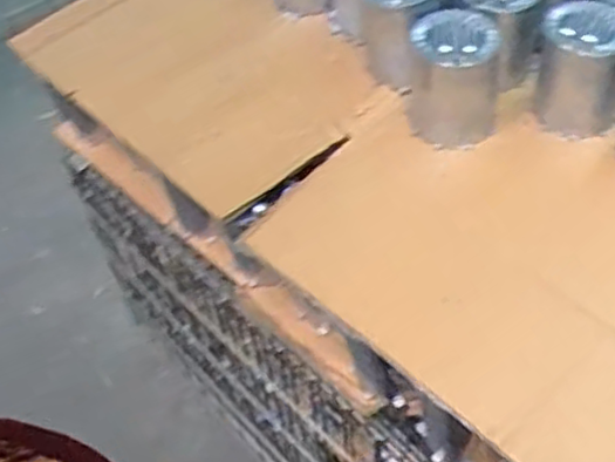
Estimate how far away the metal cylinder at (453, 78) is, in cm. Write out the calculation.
Edges: (456, 8), (450, 149)
True span ≈ 14.6 cm
Span in the image = √((456 - 450)² + (149 - 8)²) = 141 px
Focal length ≈ 770 px
Distance from the camera = focal length × true span / span in the image = 770 × 14.6 / 141 = 79.7 cm
